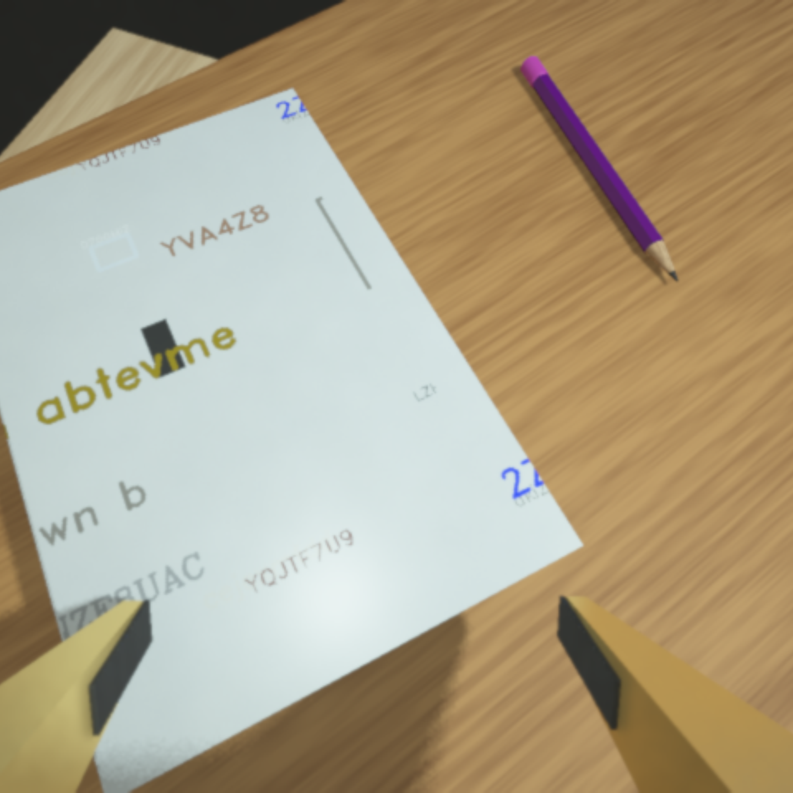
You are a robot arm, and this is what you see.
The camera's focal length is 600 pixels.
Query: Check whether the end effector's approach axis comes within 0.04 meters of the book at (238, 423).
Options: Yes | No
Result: No
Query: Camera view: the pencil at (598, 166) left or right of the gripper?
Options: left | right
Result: right
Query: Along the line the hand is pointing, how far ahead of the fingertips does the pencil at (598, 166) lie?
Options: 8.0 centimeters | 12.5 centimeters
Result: 12.5 centimeters
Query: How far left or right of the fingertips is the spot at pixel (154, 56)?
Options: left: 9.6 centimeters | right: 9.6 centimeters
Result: left: 9.6 centimeters
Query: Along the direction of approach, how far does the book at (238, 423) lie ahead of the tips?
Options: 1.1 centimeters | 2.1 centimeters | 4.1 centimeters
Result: 4.1 centimeters
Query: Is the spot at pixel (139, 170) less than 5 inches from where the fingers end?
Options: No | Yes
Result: No
